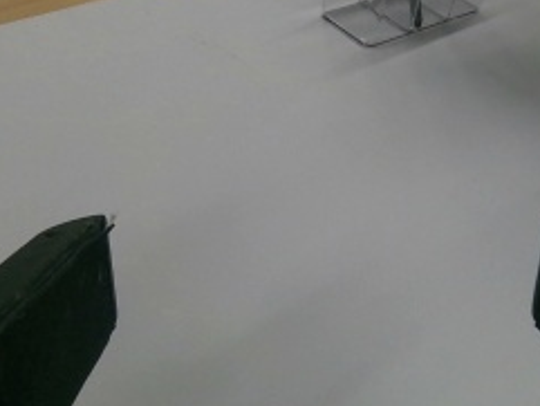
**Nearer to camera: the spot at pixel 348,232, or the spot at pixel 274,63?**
the spot at pixel 348,232

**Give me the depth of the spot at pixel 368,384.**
19.0 centimetres

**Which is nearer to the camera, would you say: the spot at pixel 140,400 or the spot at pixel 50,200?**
the spot at pixel 140,400

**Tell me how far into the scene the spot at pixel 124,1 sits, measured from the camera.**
39.1 centimetres

